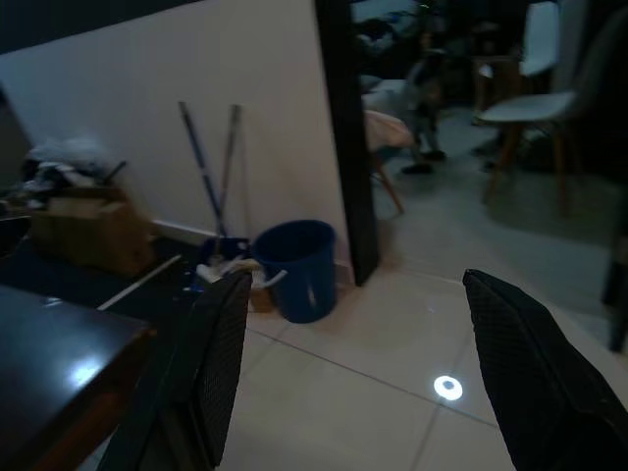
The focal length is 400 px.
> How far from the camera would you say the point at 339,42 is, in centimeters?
Roughly 104.6 centimeters
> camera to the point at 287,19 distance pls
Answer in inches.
Roughly 39.7 inches
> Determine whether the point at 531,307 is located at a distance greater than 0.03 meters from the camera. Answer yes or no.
Yes
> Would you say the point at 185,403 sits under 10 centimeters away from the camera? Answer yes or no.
Yes
